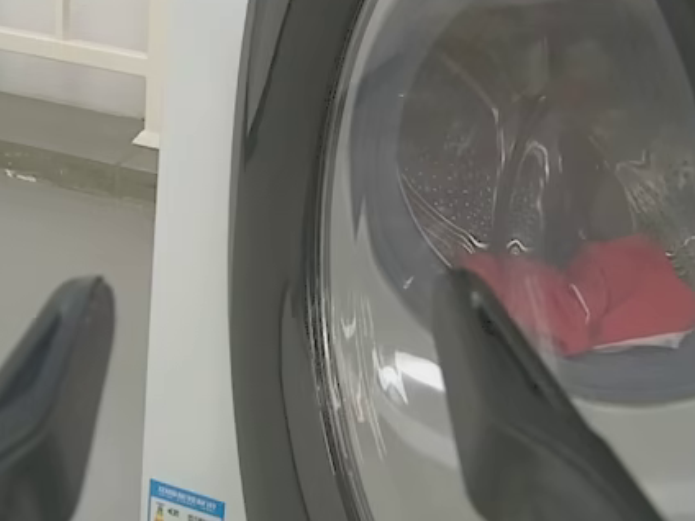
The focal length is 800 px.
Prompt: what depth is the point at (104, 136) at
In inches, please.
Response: 59.9 in

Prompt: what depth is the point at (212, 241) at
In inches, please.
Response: 21.6 in

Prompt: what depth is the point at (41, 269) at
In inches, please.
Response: 48.0 in

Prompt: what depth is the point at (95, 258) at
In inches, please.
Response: 49.8 in

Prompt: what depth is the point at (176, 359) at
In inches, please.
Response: 23.7 in

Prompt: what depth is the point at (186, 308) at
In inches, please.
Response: 22.9 in

